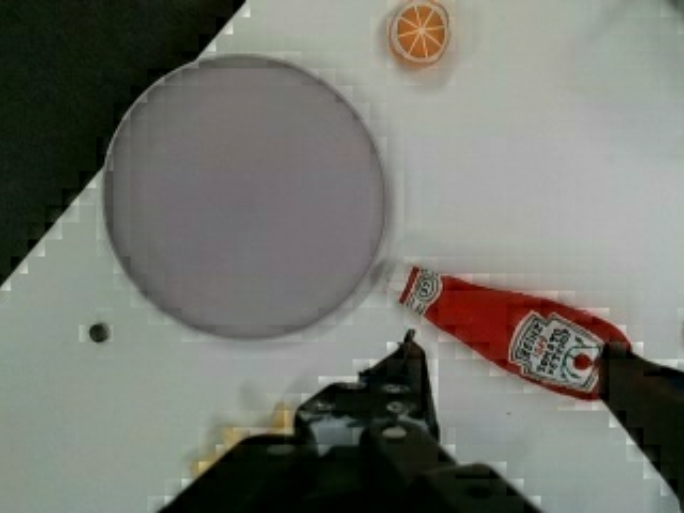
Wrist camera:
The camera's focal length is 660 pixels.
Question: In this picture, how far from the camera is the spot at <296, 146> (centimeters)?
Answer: 57.6 cm

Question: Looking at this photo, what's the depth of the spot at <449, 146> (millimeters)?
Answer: 581 mm

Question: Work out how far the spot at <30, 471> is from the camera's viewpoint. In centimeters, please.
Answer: 59.4 cm

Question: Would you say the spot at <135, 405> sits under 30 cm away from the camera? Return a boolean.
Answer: false

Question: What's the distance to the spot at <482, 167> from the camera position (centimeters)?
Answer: 58.0 cm

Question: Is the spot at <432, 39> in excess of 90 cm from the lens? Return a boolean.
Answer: false

